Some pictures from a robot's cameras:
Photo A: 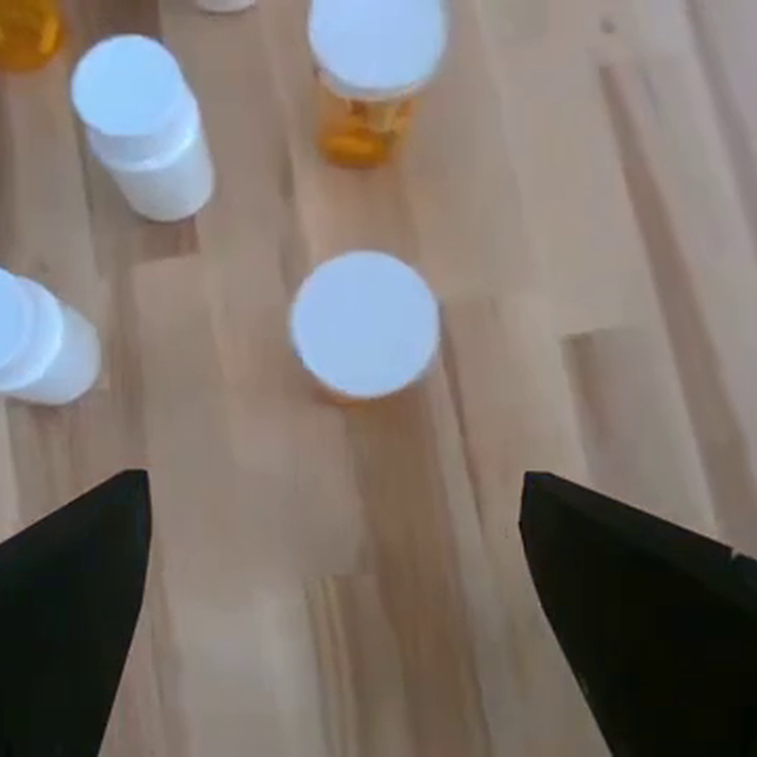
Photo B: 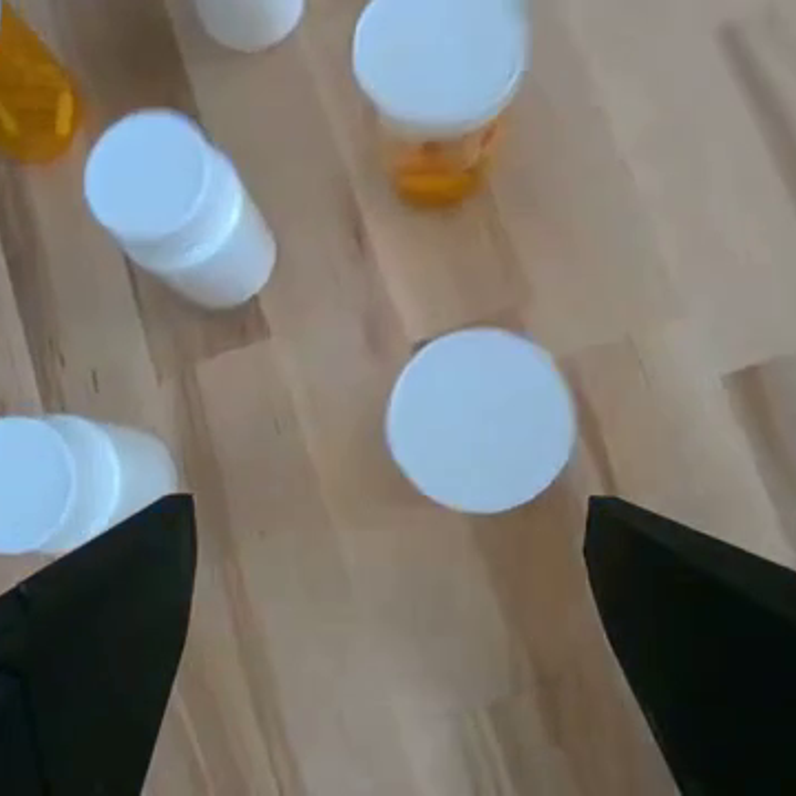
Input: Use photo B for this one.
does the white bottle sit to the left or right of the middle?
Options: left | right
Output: left
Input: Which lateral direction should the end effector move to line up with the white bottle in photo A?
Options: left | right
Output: left
